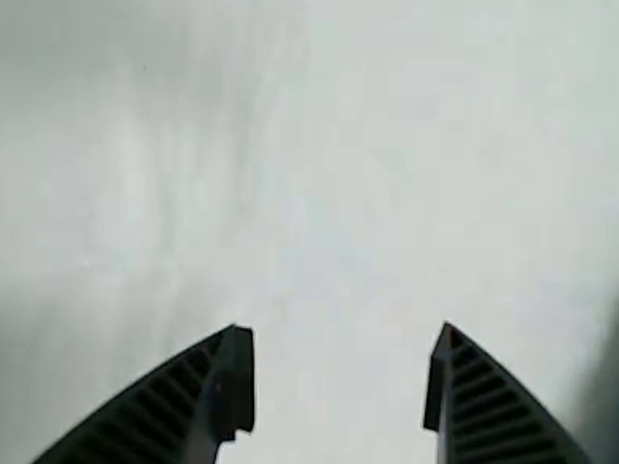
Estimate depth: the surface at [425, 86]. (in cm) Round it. 18cm
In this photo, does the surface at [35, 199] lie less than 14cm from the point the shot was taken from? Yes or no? no
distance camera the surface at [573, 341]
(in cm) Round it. 20cm
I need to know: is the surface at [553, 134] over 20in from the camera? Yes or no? no
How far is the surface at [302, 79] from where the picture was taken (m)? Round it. 0.17m
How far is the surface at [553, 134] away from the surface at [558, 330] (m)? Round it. 0.06m
